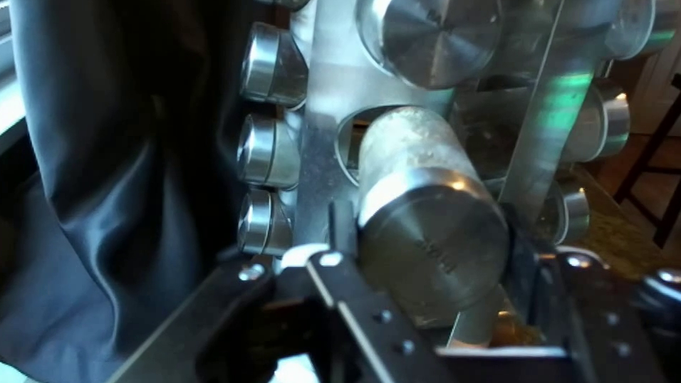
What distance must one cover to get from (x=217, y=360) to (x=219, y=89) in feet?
1.14

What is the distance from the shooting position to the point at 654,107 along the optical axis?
3.00 m

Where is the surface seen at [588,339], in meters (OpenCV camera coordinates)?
(0.043, 0.026, 0.092)

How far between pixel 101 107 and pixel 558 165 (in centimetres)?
28.3

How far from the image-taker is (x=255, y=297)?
0.11 meters

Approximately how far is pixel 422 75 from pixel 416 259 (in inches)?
3.08

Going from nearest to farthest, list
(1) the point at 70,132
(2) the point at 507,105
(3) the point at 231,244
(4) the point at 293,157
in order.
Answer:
(2) the point at 507,105, (4) the point at 293,157, (1) the point at 70,132, (3) the point at 231,244

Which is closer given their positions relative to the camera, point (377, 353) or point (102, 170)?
point (377, 353)

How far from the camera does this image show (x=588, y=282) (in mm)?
116

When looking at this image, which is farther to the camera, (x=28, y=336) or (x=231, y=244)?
(x=231, y=244)

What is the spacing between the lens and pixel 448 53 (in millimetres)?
194

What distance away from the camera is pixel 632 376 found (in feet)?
0.27

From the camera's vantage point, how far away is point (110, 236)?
0.33 meters

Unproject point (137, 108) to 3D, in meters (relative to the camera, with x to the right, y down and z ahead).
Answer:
(-0.146, -0.060, 0.371)

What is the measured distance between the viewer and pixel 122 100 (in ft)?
1.16

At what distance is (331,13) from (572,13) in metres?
0.11

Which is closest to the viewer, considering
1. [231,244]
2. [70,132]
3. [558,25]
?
[558,25]

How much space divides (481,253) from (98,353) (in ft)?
0.80

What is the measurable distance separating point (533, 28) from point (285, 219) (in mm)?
177

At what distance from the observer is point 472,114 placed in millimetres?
284

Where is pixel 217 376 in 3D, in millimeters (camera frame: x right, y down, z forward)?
(-22, 33, 95)

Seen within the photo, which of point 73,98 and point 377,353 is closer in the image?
point 377,353

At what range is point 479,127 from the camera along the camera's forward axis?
11.24 inches
